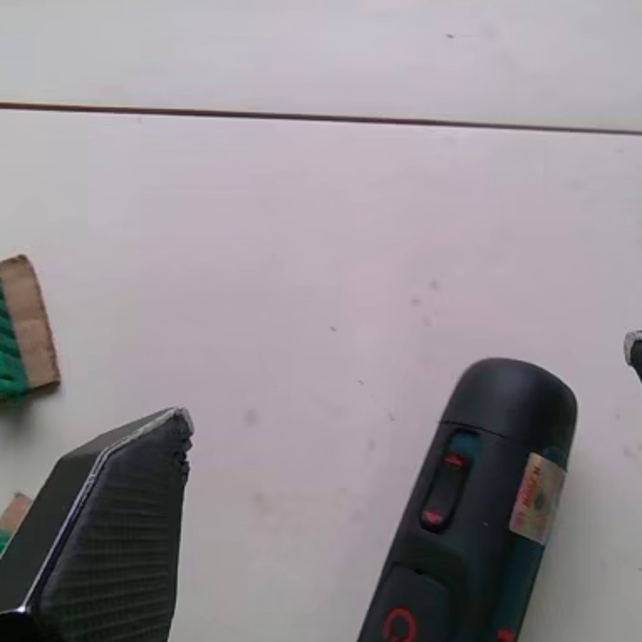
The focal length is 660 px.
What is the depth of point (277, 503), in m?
0.18
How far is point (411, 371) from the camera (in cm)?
19.0
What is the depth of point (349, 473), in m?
0.18
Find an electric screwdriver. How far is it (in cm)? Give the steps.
Location: (465, 565)
Opposite edges: (403, 515), (539, 563)
Apparent size = sqrt((539 - 403)^2 + (563 - 515)^2) = 144 px
True size ≈ 3.3 cm
Distance = focal length * true size / apparent size = 660 * 3.3 / 144 = 15.1 cm
